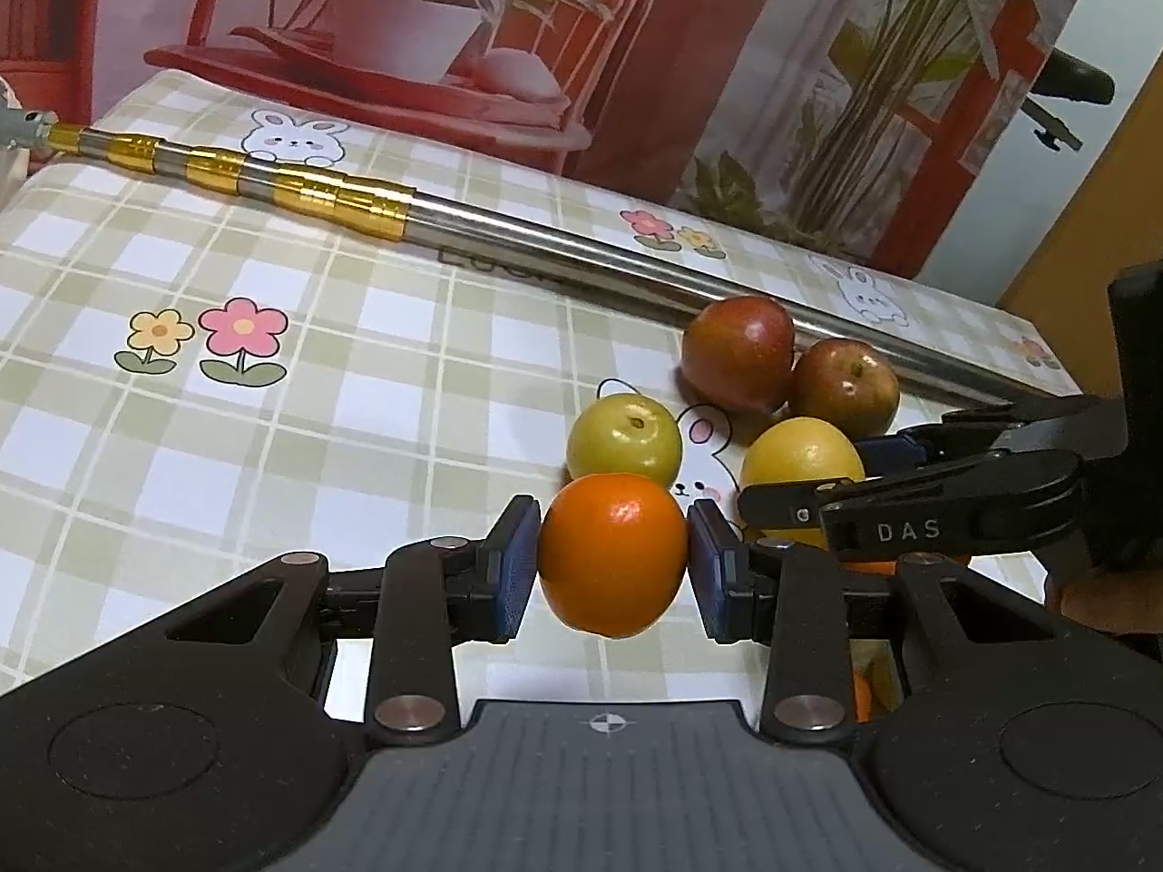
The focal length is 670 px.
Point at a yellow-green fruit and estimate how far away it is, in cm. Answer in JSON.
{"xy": [623, 434], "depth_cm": 24.9}
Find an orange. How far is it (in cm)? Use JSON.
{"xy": [613, 532], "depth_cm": 12.7}
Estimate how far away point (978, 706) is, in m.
0.054
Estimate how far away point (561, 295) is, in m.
0.368
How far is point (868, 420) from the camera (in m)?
0.317
